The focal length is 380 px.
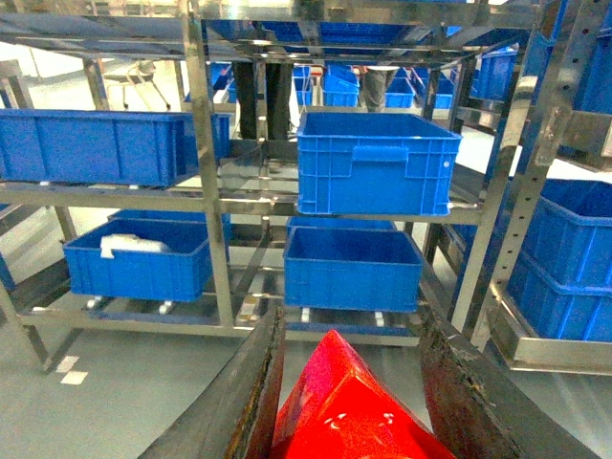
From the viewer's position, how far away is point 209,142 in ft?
2.75

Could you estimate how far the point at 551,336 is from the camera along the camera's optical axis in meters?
0.96

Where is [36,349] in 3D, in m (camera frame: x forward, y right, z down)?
(1.233, -0.879, 0.355)

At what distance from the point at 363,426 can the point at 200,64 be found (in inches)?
32.58

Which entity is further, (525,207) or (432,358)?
(525,207)

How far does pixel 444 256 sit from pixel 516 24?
1052 mm

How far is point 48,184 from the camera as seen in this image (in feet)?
3.22

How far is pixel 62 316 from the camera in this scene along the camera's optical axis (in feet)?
3.78

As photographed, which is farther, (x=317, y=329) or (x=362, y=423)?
(x=317, y=329)

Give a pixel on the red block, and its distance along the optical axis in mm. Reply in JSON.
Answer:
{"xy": [349, 406], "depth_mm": 76}

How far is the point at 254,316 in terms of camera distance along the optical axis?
136.6cm

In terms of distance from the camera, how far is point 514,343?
3.252ft

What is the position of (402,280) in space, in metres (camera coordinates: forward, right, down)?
(1.157, 0.273, 0.126)

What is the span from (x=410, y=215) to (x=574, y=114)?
0.42m

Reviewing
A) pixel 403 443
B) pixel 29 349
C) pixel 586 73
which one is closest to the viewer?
pixel 403 443

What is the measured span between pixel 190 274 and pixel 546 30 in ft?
3.49

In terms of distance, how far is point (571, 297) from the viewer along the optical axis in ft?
2.98

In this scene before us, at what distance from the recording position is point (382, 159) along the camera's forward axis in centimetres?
73.3
